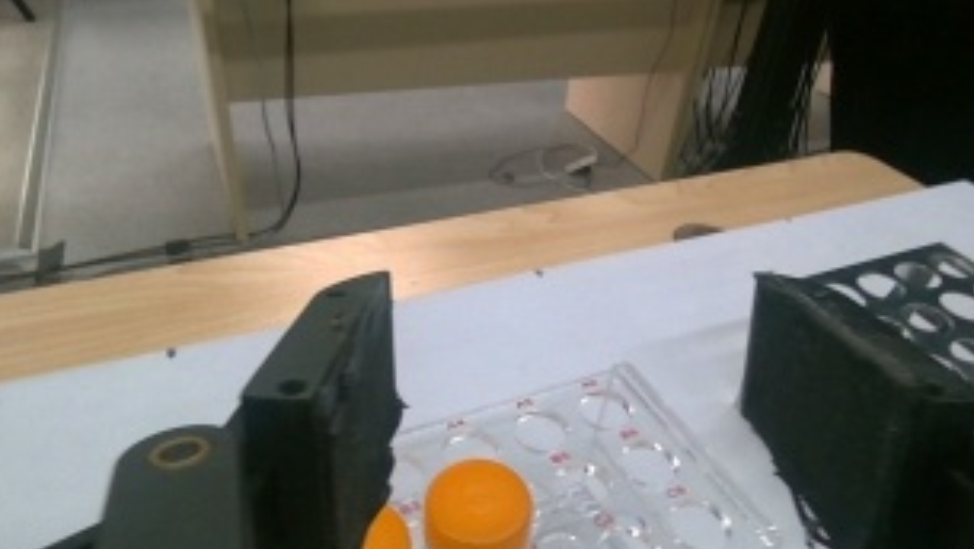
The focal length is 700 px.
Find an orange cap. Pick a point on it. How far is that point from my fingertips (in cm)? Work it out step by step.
Where the fingertips would meet: at (560, 362), depth ≈ 11.4 cm
Orange cap: at (480, 502), depth ≈ 13.2 cm
Ahead = object depth − fingertip depth = 13.2 − 11.4 = 1.8 cm
Right of the fingertips ≈ -1.3 cm
Down from the fingertips ≈ 2.8 cm
Straight-line distance = √(ahead² + right² + down²) = √(1.8² + (-1.3)² + 2.8²) = 3.6 cm
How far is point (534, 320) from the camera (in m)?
0.37
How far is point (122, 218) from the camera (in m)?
1.67
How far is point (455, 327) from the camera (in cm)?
36.1
